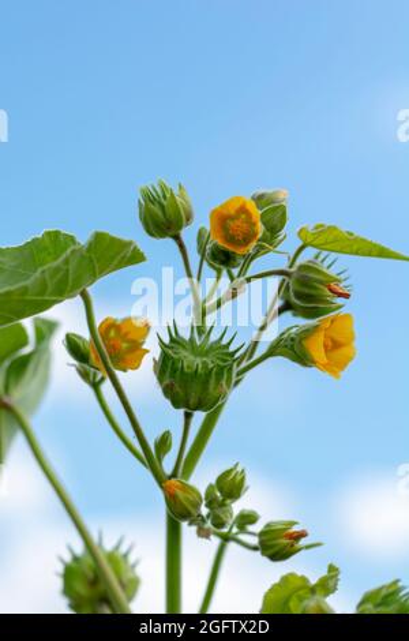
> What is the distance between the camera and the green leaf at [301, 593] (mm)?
Looking through the camera, the green leaf at [301, 593] is about 365 mm away.
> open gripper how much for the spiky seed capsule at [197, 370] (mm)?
A grasp on the spiky seed capsule at [197, 370] requires a jaw opening of about 19 mm.
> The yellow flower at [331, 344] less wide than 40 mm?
Yep
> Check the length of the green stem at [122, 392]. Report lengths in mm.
The estimated length of the green stem at [122, 392] is 50 mm.
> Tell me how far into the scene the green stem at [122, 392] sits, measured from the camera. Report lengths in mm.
The depth at the green stem at [122, 392] is 351 mm.
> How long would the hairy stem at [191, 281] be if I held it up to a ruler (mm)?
At its longest, the hairy stem at [191, 281] measures roughly 25 mm.
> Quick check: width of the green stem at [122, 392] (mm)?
The breadth of the green stem at [122, 392] is about 2 mm.
